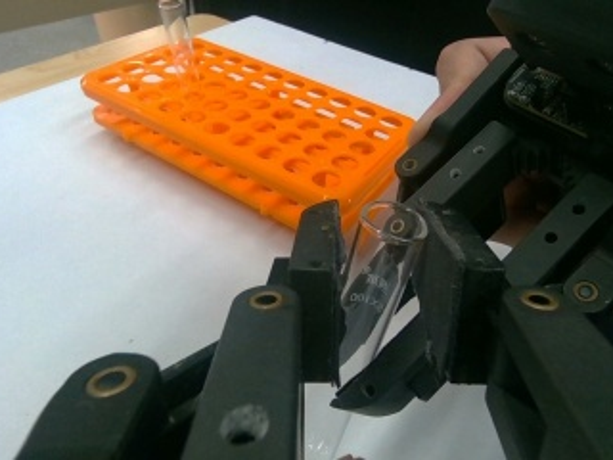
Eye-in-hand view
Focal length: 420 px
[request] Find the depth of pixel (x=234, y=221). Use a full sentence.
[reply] The camera sees pixel (x=234, y=221) at a depth of 295 millimeters.
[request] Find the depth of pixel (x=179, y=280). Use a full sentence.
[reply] The camera sees pixel (x=179, y=280) at a depth of 257 millimeters.
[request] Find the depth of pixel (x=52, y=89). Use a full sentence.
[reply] The camera sees pixel (x=52, y=89) at a depth of 412 millimeters.
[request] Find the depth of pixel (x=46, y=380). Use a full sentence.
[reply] The camera sees pixel (x=46, y=380) at a depth of 210 millimeters.
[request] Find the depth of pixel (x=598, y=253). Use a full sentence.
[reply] The camera sees pixel (x=598, y=253) at a depth of 95 millimeters.
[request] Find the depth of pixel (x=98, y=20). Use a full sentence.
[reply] The camera sees pixel (x=98, y=20) at a depth of 2045 millimeters.
